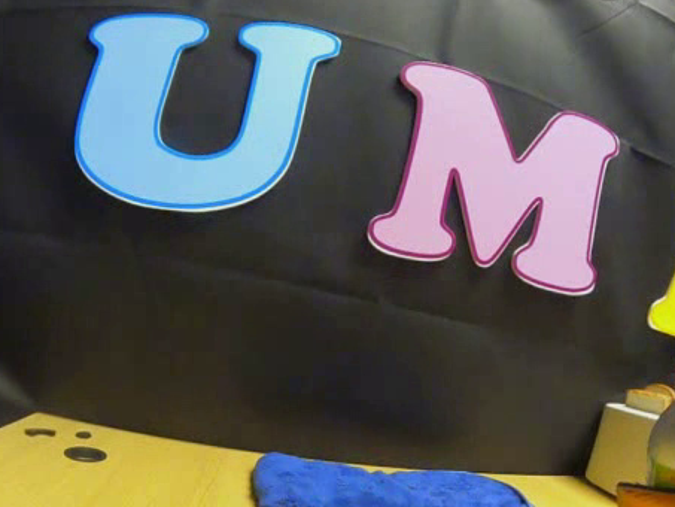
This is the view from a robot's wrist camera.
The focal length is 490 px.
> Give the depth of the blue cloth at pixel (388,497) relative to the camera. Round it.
48 centimeters
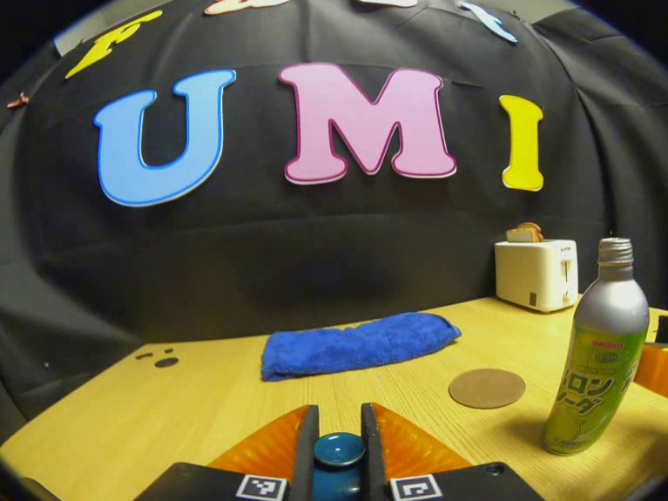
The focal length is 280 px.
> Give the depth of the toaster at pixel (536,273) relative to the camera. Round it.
48 centimeters
